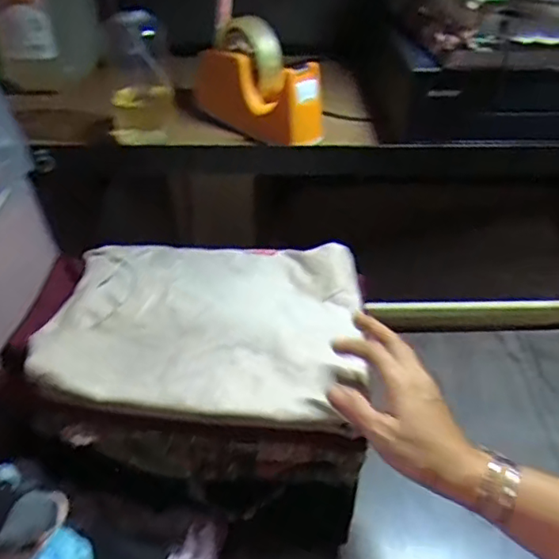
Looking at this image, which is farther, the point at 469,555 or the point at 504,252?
the point at 504,252

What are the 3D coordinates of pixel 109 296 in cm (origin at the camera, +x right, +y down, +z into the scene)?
(-16.8, 1.7, 56.4)

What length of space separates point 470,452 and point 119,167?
59.3 centimetres

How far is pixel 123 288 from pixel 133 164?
0.268 meters

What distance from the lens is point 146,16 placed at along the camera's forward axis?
0.609 metres

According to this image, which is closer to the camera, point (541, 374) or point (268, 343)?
point (268, 343)

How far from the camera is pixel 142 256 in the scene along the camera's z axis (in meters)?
0.660

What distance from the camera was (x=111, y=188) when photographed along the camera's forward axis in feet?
2.723

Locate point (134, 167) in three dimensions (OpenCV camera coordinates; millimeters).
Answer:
(-200, -155, 786)

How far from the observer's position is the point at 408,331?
0.824m

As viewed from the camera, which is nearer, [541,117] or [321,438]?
[321,438]

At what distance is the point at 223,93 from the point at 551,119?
384 mm

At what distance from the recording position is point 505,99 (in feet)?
1.964

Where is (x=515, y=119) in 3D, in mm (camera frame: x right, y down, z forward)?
(258, -174, 623)

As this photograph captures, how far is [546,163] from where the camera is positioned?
2.201 feet

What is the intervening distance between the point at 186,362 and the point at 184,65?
53.0cm

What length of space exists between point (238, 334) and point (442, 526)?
29.6cm

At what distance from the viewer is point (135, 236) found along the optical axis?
0.899 m

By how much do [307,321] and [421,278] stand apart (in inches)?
16.43

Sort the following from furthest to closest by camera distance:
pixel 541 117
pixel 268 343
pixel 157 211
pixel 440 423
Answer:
pixel 157 211, pixel 541 117, pixel 268 343, pixel 440 423

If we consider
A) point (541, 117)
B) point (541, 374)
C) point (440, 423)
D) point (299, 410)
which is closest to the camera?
point (440, 423)

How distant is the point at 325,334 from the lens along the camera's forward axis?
584mm

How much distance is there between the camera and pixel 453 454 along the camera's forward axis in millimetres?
415
